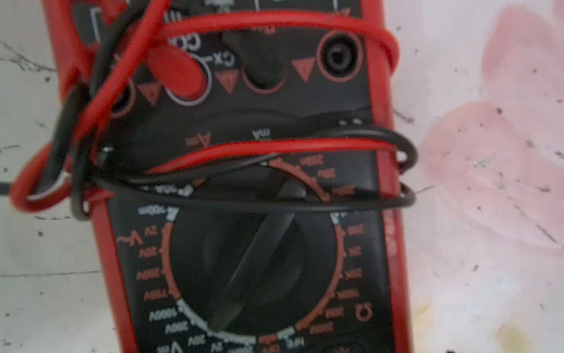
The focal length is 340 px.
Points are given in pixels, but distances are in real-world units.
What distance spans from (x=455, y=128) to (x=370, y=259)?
63mm

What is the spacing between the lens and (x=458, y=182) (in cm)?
12.8

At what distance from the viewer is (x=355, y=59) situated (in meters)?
0.088

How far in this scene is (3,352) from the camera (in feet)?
0.405

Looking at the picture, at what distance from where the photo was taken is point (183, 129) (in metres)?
0.086

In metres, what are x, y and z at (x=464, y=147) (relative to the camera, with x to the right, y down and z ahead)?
(0.067, -0.010, 0.127)

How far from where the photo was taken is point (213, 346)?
0.305 ft

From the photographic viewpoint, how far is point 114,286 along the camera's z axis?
9.1 cm

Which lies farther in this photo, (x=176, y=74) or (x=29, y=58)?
(x=29, y=58)

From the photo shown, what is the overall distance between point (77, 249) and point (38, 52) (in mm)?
64

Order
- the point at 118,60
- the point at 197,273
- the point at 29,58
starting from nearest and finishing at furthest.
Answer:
the point at 118,60
the point at 197,273
the point at 29,58

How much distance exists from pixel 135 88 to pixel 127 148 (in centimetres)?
1.4

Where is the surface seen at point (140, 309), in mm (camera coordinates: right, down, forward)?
(-38, 33, 91)

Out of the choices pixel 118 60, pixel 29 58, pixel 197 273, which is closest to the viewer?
pixel 118 60

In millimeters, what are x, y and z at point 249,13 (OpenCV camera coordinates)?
(-7, -33, 75)

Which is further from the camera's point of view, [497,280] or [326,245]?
[497,280]

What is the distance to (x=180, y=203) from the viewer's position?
0.081 m

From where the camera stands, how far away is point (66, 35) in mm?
68

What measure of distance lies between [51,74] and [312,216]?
9.9 cm

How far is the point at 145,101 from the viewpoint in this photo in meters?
0.085

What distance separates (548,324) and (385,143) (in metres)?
0.112

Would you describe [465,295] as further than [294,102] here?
Yes

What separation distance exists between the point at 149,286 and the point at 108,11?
2.45 inches
